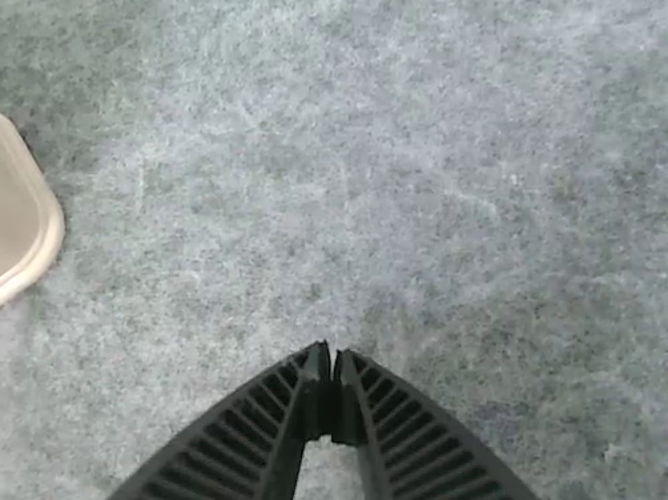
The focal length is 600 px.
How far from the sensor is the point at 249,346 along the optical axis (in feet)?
0.52

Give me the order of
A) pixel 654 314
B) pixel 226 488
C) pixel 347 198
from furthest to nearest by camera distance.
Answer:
pixel 347 198 > pixel 654 314 > pixel 226 488

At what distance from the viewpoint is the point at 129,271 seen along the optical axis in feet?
0.57

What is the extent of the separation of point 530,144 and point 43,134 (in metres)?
0.15

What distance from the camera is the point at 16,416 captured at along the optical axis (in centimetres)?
16.8

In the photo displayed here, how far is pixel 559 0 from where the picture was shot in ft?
0.57

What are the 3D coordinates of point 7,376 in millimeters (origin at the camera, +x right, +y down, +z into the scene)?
(-90, 35, 172)

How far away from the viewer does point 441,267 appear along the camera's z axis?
15.5 cm

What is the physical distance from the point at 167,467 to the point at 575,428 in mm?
92

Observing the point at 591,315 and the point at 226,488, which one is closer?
the point at 226,488

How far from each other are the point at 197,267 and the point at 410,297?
6.1 centimetres

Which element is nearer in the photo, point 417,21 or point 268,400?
point 268,400

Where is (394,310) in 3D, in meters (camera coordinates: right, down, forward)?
(0.016, 0.016, 0.154)

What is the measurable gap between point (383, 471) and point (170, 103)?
0.14 meters

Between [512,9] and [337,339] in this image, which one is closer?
[337,339]

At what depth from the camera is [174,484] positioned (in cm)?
8.7

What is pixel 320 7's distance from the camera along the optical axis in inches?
7.60

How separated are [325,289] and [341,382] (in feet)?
0.14

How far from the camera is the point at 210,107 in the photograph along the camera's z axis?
0.19m

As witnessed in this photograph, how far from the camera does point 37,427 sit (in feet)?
0.54

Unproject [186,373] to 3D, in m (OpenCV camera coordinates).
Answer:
(-0.039, 0.033, 0.161)

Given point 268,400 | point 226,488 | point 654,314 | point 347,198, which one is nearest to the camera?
point 226,488

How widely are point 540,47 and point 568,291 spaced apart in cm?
7.3
